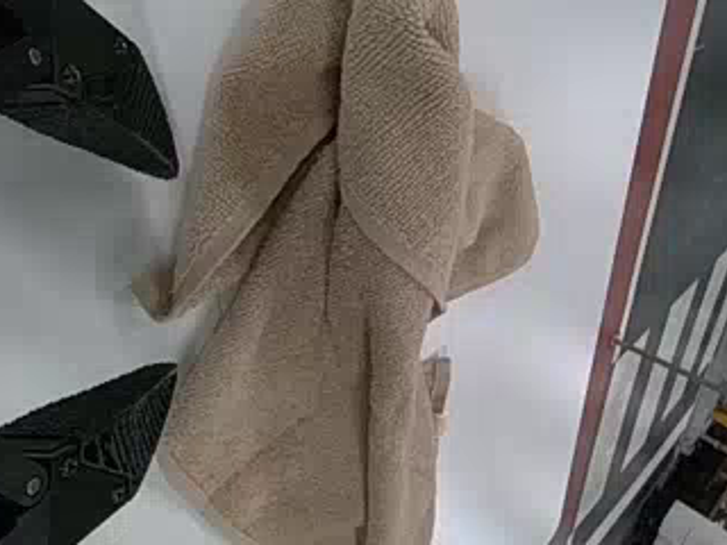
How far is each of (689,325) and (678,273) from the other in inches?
50.49

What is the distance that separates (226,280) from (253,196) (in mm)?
42

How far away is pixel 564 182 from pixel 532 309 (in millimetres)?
122

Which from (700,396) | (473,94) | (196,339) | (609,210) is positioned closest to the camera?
(196,339)

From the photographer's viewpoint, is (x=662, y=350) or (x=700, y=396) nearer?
(x=662, y=350)

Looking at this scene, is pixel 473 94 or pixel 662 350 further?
pixel 662 350

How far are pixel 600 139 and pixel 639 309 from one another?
11.716ft

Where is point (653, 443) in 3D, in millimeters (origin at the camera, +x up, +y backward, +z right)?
(-1997, -5712, 3366)

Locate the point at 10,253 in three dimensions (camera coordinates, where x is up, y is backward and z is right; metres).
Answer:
(0.007, -0.174, -0.127)

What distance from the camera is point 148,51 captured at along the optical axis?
0.179 m

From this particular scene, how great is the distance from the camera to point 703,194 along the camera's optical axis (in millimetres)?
3540

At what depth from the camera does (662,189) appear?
2953mm

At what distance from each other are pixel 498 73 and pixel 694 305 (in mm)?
5241

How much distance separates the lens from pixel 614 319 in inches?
127.47

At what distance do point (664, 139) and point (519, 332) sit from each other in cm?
278.5

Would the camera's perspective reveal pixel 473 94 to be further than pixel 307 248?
Yes

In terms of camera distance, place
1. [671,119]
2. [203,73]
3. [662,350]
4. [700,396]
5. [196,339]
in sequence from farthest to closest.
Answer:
[700,396] → [662,350] → [671,119] → [196,339] → [203,73]

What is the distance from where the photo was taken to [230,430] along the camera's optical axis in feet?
0.854

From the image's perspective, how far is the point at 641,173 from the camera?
8.672 ft

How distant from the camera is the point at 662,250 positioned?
3.388 metres

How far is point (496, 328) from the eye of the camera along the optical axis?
432 millimetres

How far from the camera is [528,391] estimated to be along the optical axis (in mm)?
530

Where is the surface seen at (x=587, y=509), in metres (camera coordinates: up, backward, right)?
(-2.271, -4.692, 2.136)
